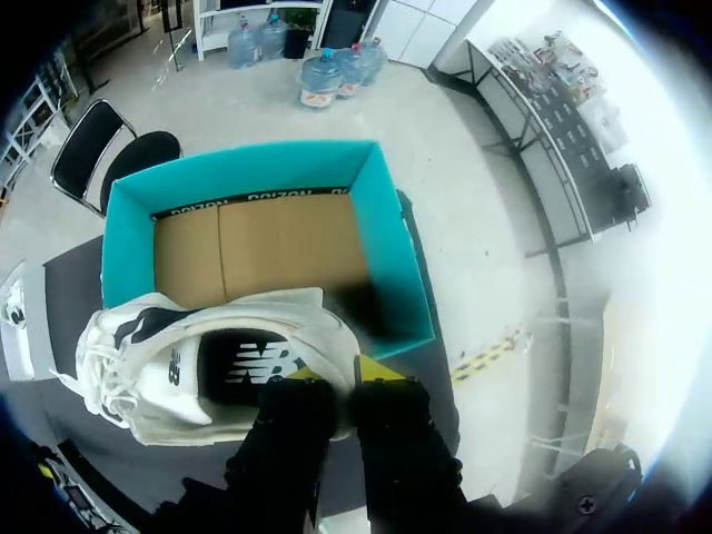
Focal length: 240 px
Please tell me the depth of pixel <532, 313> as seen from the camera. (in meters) 1.6 metres
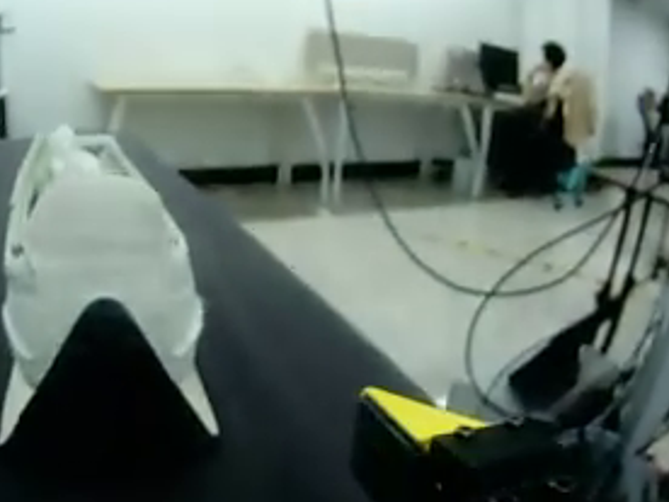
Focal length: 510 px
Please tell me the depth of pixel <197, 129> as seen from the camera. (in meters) 3.2 metres
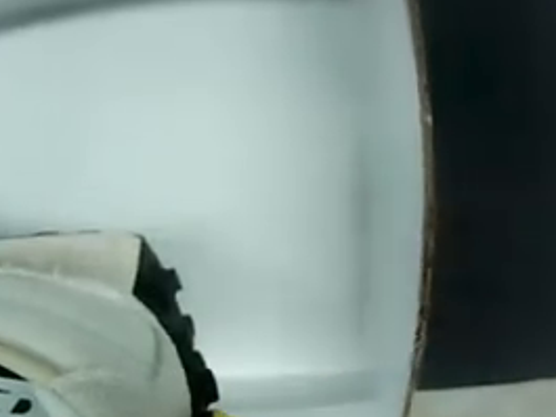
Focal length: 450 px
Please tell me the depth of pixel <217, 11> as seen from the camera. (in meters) 0.3 metres
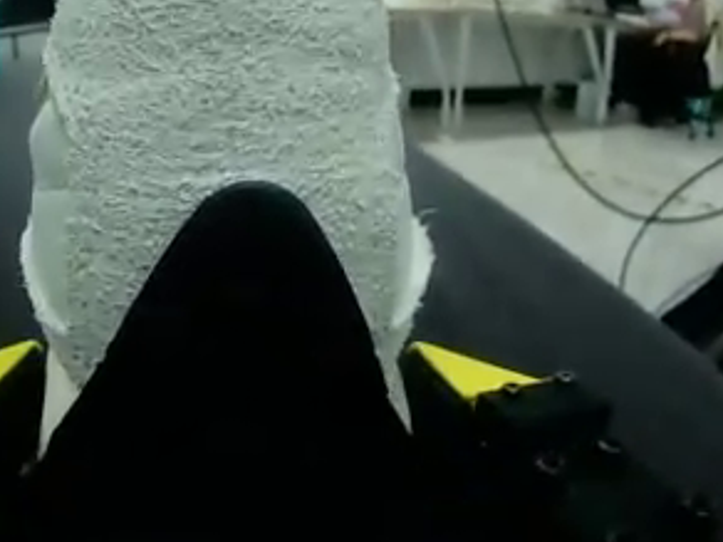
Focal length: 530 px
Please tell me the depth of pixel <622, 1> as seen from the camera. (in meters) 3.6 metres
